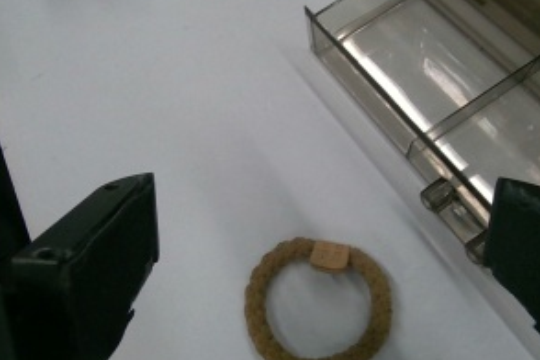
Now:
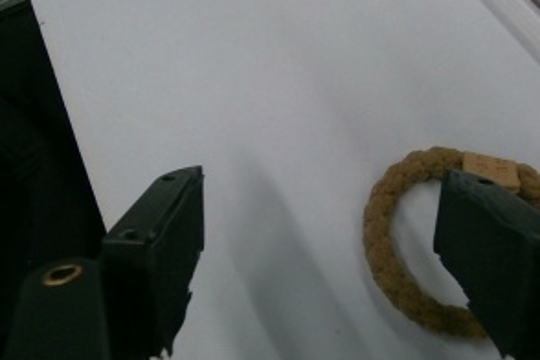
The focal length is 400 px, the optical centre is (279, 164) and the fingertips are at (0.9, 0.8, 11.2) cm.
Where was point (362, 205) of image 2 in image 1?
[244, 285]
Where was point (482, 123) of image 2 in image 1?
[332, 216]
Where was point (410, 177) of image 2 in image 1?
[278, 262]
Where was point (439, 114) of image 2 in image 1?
[302, 211]
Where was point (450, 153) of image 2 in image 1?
[306, 242]
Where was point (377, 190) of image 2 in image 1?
[253, 274]
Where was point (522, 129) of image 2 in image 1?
[360, 218]
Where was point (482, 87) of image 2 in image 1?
[333, 187]
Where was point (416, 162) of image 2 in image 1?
[281, 251]
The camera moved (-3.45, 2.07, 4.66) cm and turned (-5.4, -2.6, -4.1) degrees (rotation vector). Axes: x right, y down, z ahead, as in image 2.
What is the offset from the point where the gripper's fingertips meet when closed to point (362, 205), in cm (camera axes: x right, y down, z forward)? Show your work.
Same point in image 1: (244, 285)
Lens distortion: small
Without the rotation = (244, 285) rotated by (5.4, 2.6, 4.1) degrees = (256, 243)
Disparity in x = 256 - 362 = -106 px
Pixels from centre = 256 - 279 = -23 px
Depth = (focal length × move right - pixels from centre × move ahead) / disparity = (400 × (-3.45) - (-23) × 4.66) / (-106) = (-1380 - (-107.18)) / (-106) = -1272.82 / (-106) = 12.0 cm
Right of the camera = (x - centre x) × depth / focal length = (362 - 279) × 12.0 / 400 = 2.5 cm
Down from the camera = (y - centre y) × depth / focal length = (205 - 164) × 12.0 / 400 = 1.2 cm
Offset = (right, down, depth) - fingertips = (2.5, 1.2, 12.0) - (0.9, 0.8, 11.2) = (1.6, 0.4, 0.8) cm
Would closing now pinch that exact spot? maybe
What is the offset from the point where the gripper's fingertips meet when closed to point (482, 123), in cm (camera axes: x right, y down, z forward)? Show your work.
Same point in image 1: (332, 216)
Lens distortion: small
Without the rotation = (332, 216) rotated by (5.4, 2.6, 4.1) degrees = (348, 183)
Disparity in x = 348 - 482 = -134 px
Pixels from centre = 348 - 279 = 69 px
Depth = (focal length × move right - pixels from centre × move ahead) / disparity = (400 × (-3.45) - 69 × 4.66) / (-134) = (-1380 - 321.54) / (-134) = -1701.54 / (-134) = 12.7 cm
Right of the camera = (x - centre x) × depth / focal length = (482 - 279) × 12.7 / 400 = 6.4 cm
Down from the camera = (y - centre y) × depth / focal length = (123 - 164) × 12.7 / 400 = -1.3 cm
Offset = (right, down, depth) - fingertips = (6.4, -1.3, 12.7) - (0.9, 0.8, 11.2) = (5.5, -2.1, 1.5) cm
Would closing now pinch that exact spot? no
